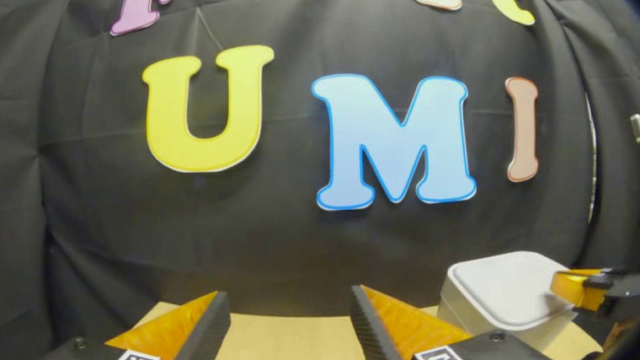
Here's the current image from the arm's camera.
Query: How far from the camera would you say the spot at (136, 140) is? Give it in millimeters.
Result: 331 millimeters
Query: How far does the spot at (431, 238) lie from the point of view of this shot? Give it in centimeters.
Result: 36.8 centimeters
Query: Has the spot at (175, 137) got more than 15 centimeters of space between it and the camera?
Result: Yes
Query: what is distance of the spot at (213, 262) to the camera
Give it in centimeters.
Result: 34.9 centimeters
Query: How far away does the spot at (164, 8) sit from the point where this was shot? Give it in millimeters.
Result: 319 millimeters
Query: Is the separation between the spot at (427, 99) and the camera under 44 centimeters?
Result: Yes
